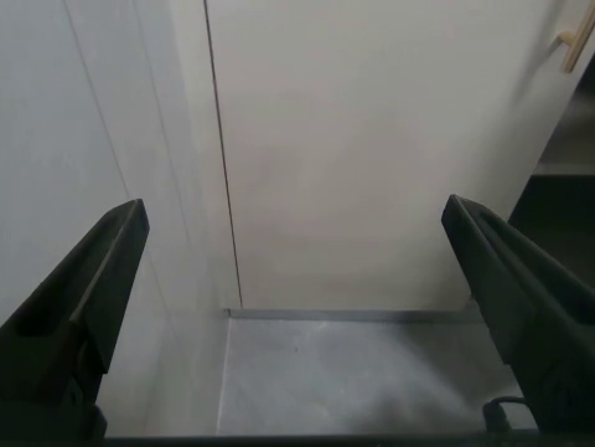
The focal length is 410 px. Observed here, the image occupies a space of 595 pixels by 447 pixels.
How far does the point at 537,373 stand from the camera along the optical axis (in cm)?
8.9

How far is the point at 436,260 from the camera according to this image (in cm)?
65.8

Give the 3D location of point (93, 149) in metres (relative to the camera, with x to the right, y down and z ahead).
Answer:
(-0.113, -0.041, 0.216)

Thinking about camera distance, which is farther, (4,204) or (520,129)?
(520,129)

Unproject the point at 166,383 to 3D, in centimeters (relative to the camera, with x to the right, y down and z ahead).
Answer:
(-13.0, 15.8, 38.8)

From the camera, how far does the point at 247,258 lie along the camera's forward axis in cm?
64.5

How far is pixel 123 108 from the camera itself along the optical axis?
0.843 ft

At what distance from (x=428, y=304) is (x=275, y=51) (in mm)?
530

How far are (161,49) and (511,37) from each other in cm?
34.4

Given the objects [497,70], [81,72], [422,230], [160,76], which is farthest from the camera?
[422,230]

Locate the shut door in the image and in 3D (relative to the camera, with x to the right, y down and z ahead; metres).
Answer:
(370, 148), at (0.089, -0.093, 0.510)

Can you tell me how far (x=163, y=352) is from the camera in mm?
377

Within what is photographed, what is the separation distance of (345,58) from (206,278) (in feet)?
1.135

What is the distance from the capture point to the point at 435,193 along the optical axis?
1.843 ft

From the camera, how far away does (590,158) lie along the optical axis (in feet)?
1.740

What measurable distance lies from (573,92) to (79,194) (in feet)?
1.673

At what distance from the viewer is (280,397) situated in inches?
28.98

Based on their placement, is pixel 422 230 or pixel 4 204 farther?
pixel 422 230
